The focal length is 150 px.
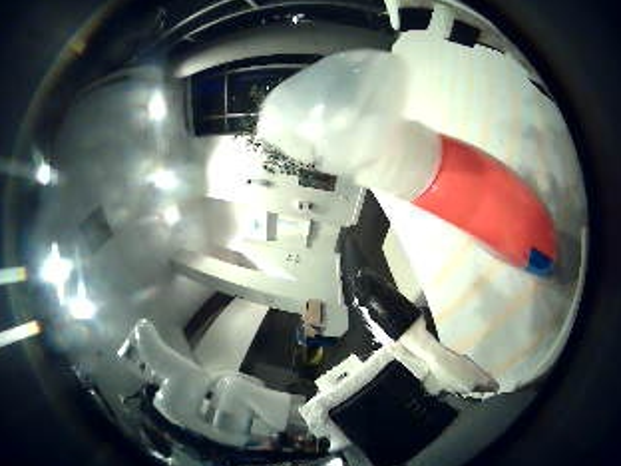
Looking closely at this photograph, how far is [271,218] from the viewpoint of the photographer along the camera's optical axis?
3.674m

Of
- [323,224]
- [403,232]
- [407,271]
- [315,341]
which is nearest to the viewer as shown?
[403,232]

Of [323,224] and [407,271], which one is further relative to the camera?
[323,224]

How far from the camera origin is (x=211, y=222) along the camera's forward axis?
381.6cm

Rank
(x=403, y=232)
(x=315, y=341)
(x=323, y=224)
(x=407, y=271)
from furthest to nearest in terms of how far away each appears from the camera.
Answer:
(x=323, y=224) → (x=315, y=341) → (x=407, y=271) → (x=403, y=232)

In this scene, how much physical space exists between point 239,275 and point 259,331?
6.350 feet

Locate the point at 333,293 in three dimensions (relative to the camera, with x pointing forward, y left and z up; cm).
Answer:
(319.3, -50.0, -133.5)

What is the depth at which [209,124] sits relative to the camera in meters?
2.693

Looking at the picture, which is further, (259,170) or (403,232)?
(259,170)

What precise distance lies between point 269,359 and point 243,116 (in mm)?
5888

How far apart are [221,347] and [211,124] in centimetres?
564.0

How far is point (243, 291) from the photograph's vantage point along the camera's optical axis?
3172mm

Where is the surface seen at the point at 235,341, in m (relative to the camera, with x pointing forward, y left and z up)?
(3.318, 2.027, -2.961)

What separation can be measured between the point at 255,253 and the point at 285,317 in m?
2.168

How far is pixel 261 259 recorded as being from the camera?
13.306 feet

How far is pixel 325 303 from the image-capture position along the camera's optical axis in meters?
2.720

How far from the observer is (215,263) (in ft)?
11.202

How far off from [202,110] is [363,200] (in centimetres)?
441.6

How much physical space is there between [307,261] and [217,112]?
14.094 feet

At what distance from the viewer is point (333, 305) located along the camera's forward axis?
270.5cm

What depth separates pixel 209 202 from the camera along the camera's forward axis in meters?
3.573

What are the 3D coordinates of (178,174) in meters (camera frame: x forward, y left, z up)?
(2.802, 3.250, 1.430)

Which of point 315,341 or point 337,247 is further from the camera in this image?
point 337,247
